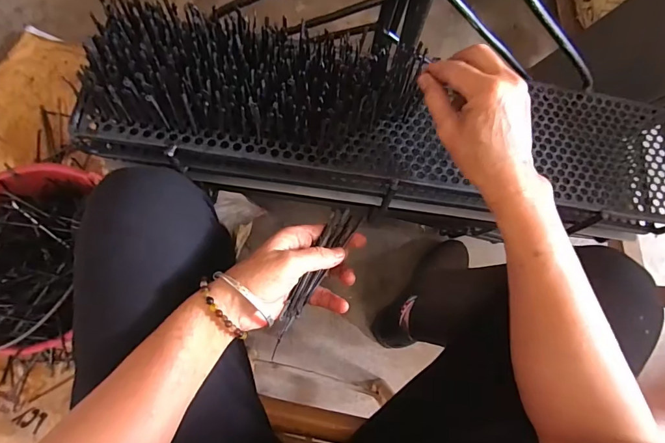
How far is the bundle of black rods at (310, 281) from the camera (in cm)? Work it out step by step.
Edges: (364, 213), (272, 354)
Real span ≈ 15.4 cm
Span in pixels = √((364 - 272)² + (354 - 213)²) = 168 px
Focal length ≈ 400 px
Distance = focal length × real span / span in pixels = 400 × 15.4 / 168 = 36.7 cm
